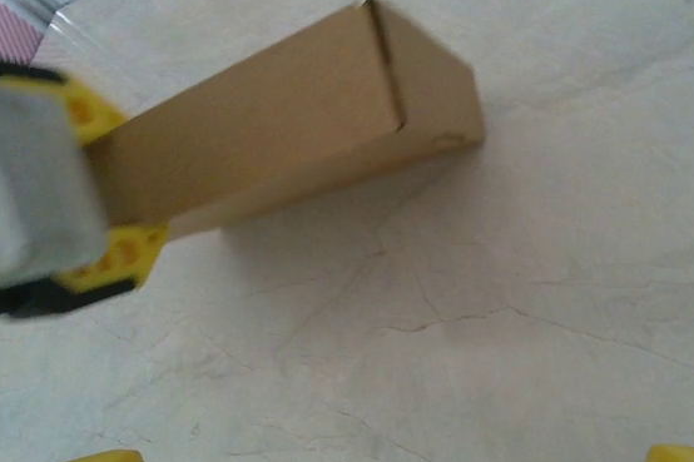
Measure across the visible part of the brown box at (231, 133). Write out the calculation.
Real span ≈ 16.7 cm
Opposite edges: (96, 178), (457, 60)
Span in the image = sqrt((457 - 96)^2 + (178 - 60)^2) = 380 px
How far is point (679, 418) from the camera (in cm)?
19.0
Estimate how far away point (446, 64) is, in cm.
21.9
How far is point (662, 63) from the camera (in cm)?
24.6
